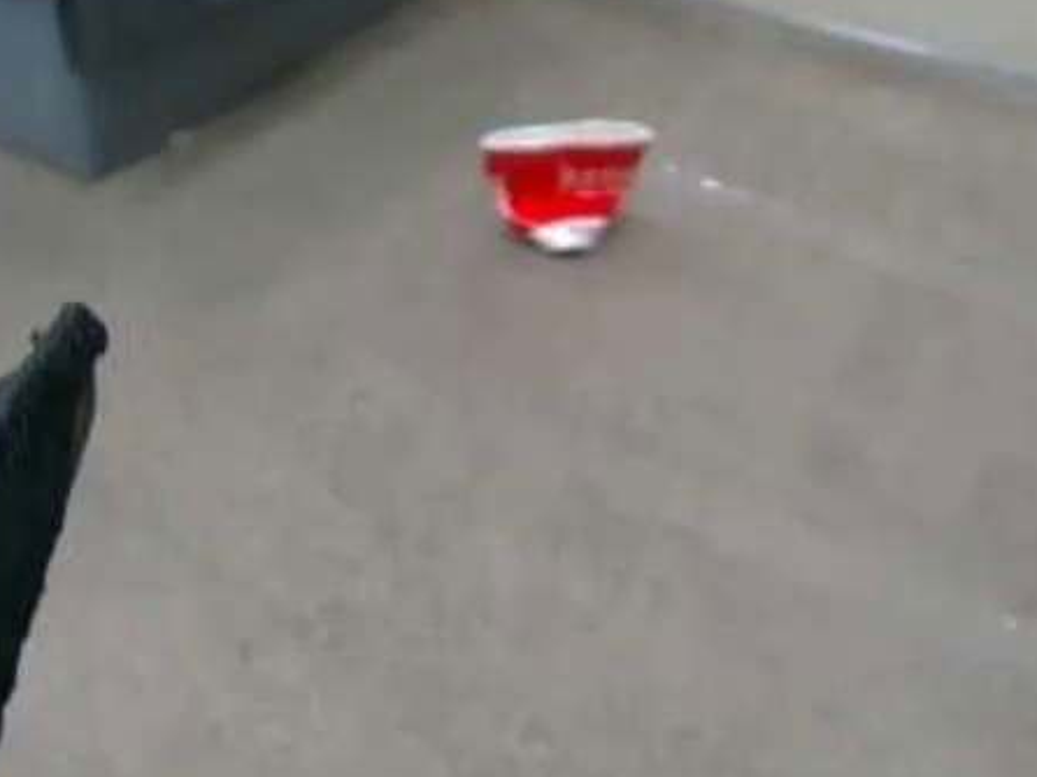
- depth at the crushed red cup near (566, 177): 1.038 metres
